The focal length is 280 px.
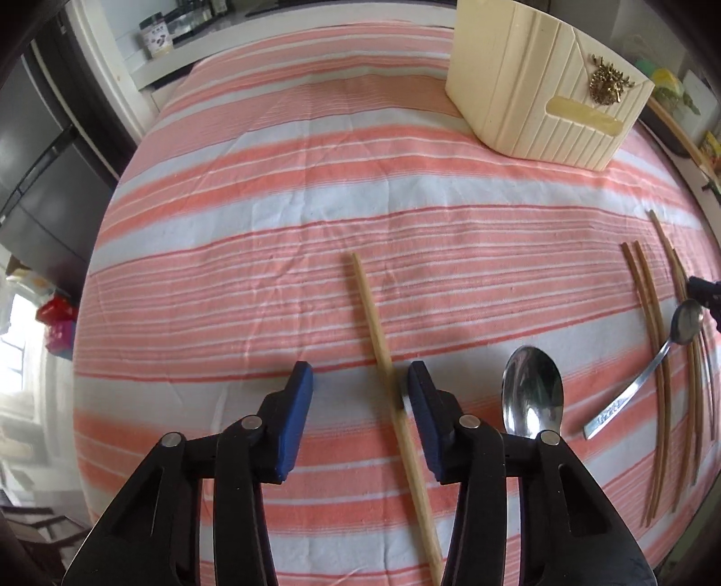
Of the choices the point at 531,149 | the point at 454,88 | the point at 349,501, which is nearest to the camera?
the point at 349,501

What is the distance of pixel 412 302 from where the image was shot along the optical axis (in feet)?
0.439

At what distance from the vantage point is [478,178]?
0.534 feet

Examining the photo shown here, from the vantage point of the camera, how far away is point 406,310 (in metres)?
0.132

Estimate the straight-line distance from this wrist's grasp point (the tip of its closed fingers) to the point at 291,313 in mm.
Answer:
42

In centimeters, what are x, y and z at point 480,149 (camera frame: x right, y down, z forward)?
(9.2, -11.3, 17.5)

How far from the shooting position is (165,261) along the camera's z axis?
148 mm

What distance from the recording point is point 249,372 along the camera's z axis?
0.124 m

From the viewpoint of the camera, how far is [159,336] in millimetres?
131

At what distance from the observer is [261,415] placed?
0.080m

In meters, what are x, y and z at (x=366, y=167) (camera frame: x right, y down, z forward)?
(0.005, -0.085, 0.166)

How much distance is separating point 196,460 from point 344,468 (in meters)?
0.068

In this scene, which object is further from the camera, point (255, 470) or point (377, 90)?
point (377, 90)

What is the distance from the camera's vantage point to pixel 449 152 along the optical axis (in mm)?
172

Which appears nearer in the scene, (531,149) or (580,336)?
(580,336)

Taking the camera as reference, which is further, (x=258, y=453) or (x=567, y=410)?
(x=567, y=410)

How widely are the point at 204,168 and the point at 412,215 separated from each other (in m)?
0.163

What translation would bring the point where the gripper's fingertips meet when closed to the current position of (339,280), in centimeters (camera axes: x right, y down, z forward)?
(-0.9, -4.4, 0.9)

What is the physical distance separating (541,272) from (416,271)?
0.254 ft

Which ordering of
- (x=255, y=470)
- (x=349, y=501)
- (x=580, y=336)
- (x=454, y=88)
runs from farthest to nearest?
(x=454, y=88)
(x=580, y=336)
(x=349, y=501)
(x=255, y=470)

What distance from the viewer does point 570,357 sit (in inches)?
4.67

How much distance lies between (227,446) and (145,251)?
0.164 meters

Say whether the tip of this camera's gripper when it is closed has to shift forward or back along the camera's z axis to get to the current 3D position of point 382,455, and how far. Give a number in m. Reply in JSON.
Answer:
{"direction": "back", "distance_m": 0.022}

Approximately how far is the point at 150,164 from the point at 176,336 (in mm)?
192

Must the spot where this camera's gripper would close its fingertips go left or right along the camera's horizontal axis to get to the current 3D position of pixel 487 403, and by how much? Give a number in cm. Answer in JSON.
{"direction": "right", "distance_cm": 6.1}

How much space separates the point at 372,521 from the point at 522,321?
124 millimetres

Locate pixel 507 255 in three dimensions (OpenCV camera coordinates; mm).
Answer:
(85, -24, 142)
